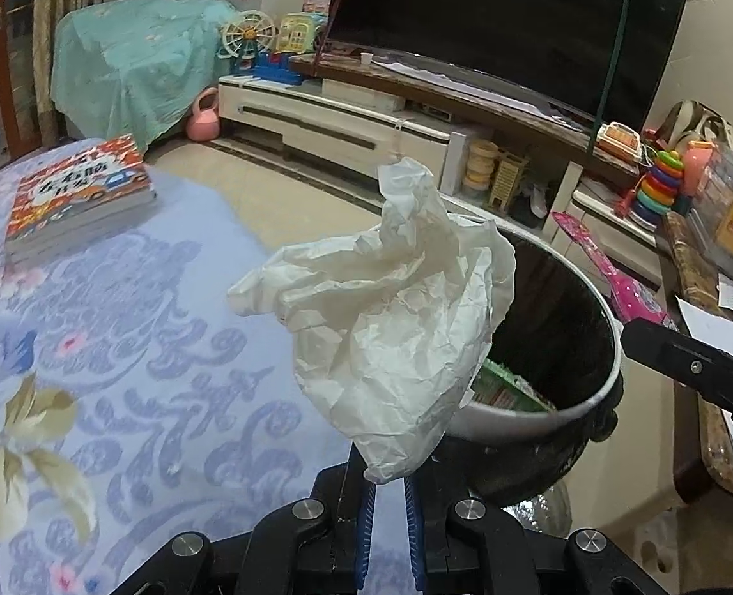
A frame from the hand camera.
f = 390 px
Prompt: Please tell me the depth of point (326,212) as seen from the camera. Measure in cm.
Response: 128.7 cm

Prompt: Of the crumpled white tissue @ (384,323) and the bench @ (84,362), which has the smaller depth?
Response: The crumpled white tissue

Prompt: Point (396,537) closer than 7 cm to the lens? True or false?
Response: False

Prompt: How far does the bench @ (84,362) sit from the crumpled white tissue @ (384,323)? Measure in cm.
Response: 21.5 cm

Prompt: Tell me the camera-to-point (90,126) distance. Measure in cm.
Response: 137.1 cm

